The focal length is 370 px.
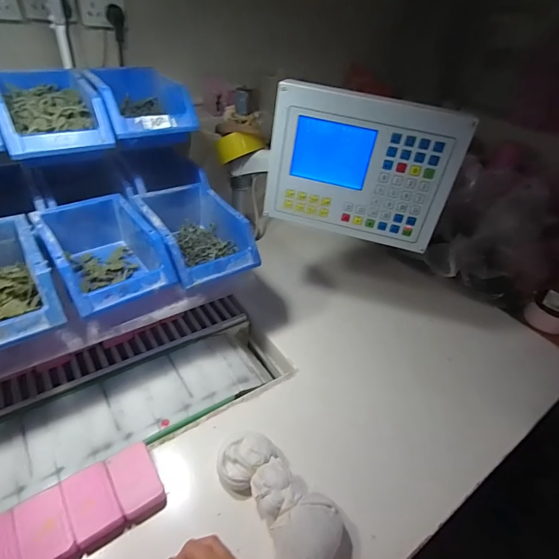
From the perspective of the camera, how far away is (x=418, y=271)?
0.74m

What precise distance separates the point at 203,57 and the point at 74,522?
3.301ft

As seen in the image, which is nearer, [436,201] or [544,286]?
[436,201]

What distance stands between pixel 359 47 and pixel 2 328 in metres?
1.24

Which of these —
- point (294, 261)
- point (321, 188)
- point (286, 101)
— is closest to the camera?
point (286, 101)

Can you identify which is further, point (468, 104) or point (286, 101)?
point (468, 104)

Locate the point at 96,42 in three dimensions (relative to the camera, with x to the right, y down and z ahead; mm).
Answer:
(-387, -502, 782)

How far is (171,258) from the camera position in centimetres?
47.7

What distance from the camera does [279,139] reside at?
1.664 ft

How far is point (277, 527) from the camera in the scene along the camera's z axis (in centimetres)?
36.7

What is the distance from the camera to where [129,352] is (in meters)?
0.56

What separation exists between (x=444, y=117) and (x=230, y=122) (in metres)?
0.40

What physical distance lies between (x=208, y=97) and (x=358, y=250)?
0.55 metres

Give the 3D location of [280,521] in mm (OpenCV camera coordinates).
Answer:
(1, 242, 368)

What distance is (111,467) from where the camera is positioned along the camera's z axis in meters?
0.41

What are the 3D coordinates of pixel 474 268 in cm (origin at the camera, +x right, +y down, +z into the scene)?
(38.4, -2.3, 72.7)

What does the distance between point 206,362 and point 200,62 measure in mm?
793

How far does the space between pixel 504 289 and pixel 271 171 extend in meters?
0.51

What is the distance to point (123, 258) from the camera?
552mm

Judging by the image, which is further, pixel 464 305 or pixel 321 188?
pixel 464 305

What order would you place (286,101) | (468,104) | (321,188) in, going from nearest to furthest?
(286,101), (321,188), (468,104)

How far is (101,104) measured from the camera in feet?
1.63

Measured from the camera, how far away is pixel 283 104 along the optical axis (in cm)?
48.3
